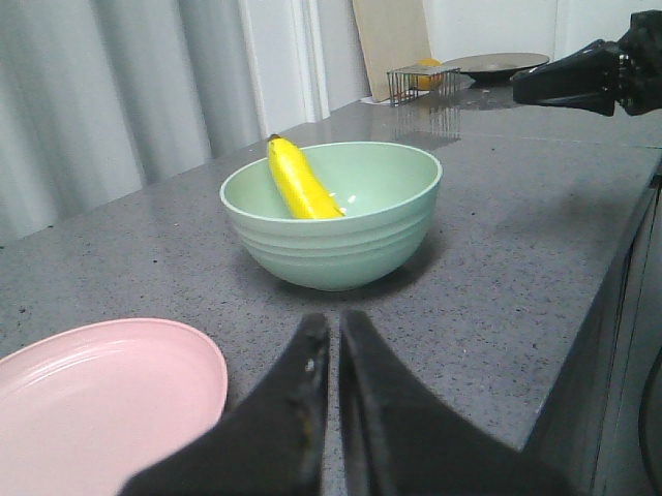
From the viewpoint of this photo, the surface at (424, 422) is 6.8 centimetres away.
The estimated depth of the surface at (237, 78) from the camera is 88.9 centimetres.
From where the picture was taken, the surface at (274, 19) is about 91.3 centimetres away.
The camera sees the surface at (407, 62) at a depth of 122.3 centimetres.
The range from the camera to the surface at (421, 38) is 125.3 centimetres.
Comparing the surface at (304, 143) with the surface at (495, 327), the object at greater depth is the surface at (304, 143).
